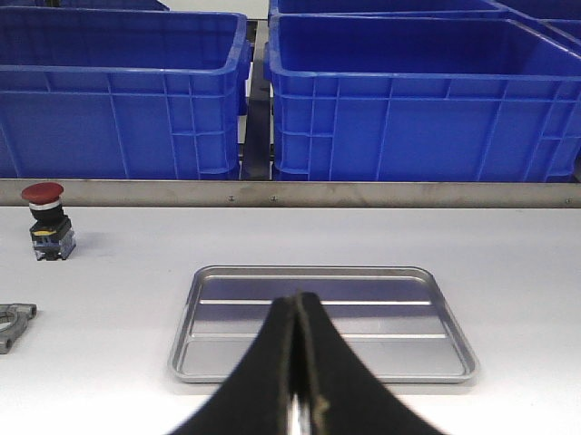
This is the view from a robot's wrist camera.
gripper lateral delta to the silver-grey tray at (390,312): right by 8.9 cm
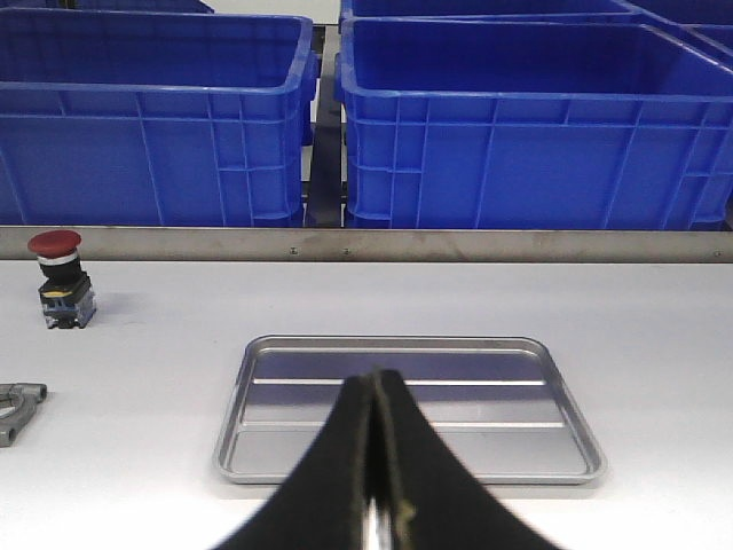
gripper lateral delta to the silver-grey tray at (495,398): right by 9.0 cm
